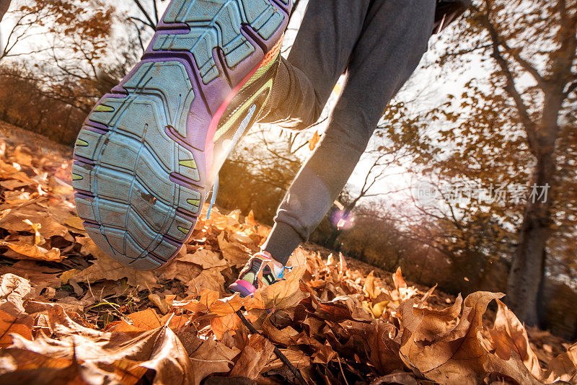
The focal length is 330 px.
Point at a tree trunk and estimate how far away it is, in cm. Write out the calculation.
Position in the image: (531, 248)
Edges: (520, 319), (547, 153)
Span in the image = sqrt((547 - 520)**2 + (319 - 153)**2) = 168 px
Physical span ~ 190.0 cm
Depth = focal length * physical span / span in the image = 330 * 190.0 / 168 = 373.2 cm
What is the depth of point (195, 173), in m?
0.616
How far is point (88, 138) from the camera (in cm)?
58.3
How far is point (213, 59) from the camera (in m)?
0.607
